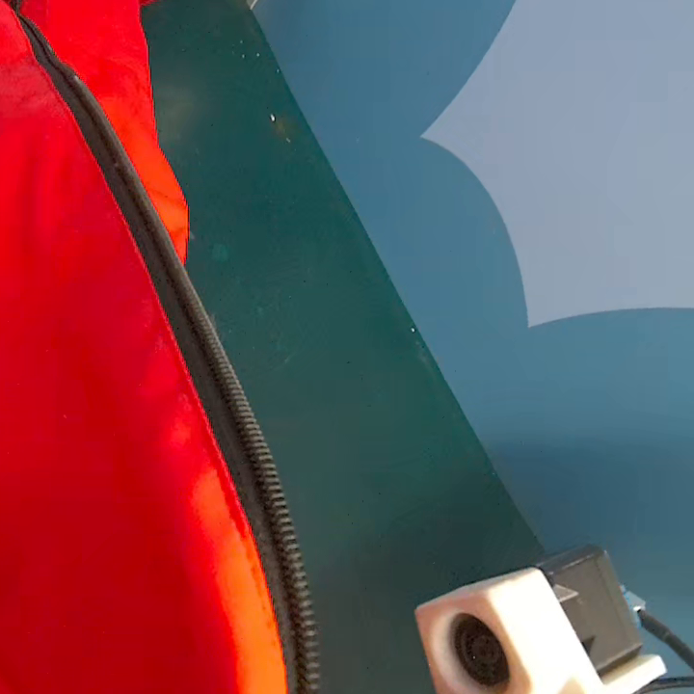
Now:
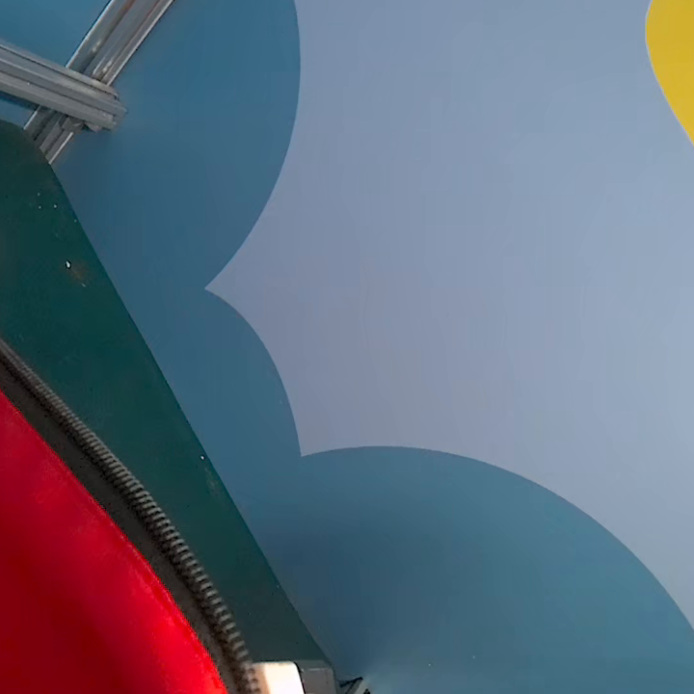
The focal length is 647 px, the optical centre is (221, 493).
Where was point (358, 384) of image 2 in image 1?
[611, 235]
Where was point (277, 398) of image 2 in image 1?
[502, 260]
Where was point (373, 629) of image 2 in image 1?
[604, 526]
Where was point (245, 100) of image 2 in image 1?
out of view
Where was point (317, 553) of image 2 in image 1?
[539, 439]
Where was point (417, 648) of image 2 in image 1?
[661, 548]
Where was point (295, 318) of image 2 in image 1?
[533, 161]
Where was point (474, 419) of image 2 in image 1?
out of view
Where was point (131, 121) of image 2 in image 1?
out of view
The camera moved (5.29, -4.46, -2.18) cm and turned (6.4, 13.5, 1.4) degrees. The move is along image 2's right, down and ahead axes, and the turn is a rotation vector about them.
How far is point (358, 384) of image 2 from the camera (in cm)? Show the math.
Same point in image 1: (611, 235)
Lens distortion: small, but non-square pixels can throw off triangulation
Estimated depth ≈ 68.1 cm
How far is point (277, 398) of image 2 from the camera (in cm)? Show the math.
Same point in image 1: (502, 260)
Lens distortion: small, but non-square pixels can throw off triangulation
Estimated depth ≈ 72.7 cm
